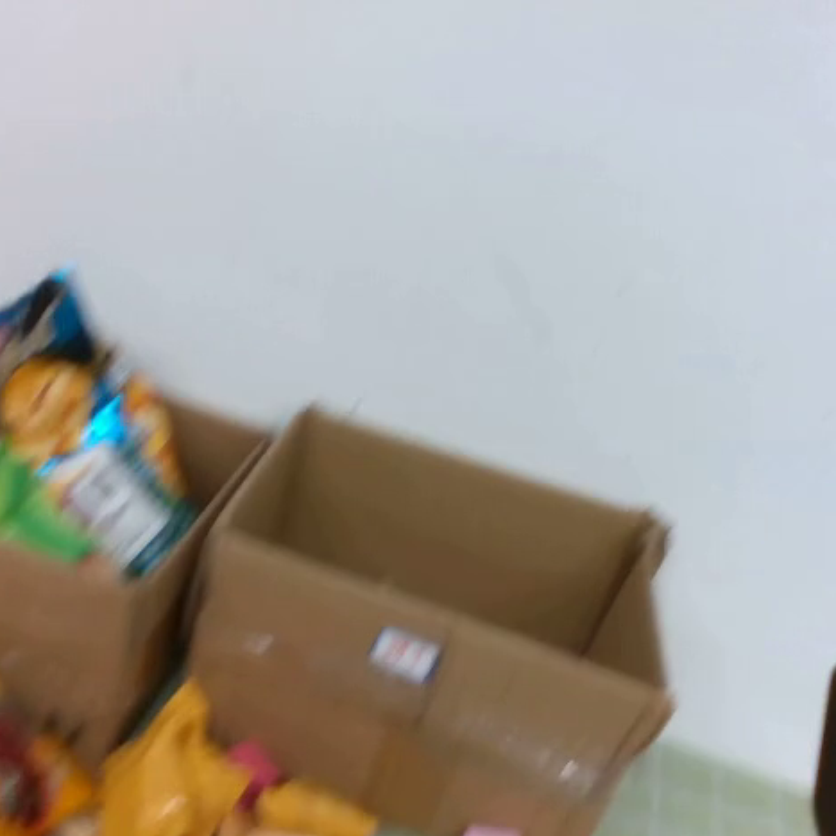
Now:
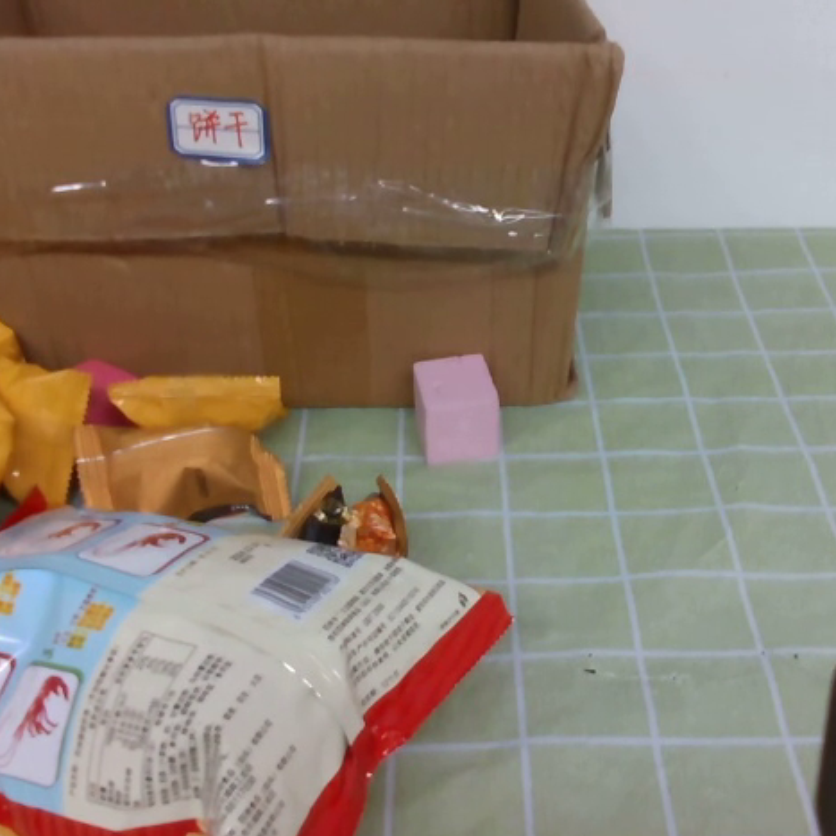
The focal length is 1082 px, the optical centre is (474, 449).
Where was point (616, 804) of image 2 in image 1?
out of view
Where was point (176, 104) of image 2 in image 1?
[387, 629]
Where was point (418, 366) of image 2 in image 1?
[470, 827]
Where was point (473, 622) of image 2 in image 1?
out of view
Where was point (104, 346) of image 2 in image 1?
[261, 737]
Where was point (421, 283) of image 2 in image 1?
[495, 778]
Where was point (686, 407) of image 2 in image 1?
out of view
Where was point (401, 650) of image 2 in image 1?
out of view
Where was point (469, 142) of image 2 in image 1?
[562, 717]
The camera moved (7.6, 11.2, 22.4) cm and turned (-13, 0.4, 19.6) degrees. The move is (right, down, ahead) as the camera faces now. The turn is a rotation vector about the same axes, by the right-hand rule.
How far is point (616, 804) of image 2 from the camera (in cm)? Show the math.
Same point in image 1: out of view, so can't triangulate
Depth by eye ≈ 39.1 cm
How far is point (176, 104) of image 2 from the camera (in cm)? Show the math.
Same point in image 1: (387, 629)
Lens distortion: small
Corrected for the turn = (387, 629) rotated by (13, -0.4, -19.6) degrees = (404, 406)
Parallax in y = 406 - 104 = 302 px
Pixels from centre = 406 - 449 = -43 px
Depth = (focal length · move down - pixels from centre · move ahead) / parallax = (1082 · 11.2 - (-43) · 22.4) / 302 = (12118.4 - (-963.2)) / 302 = 13081.6 / 302 = 43.3 cm
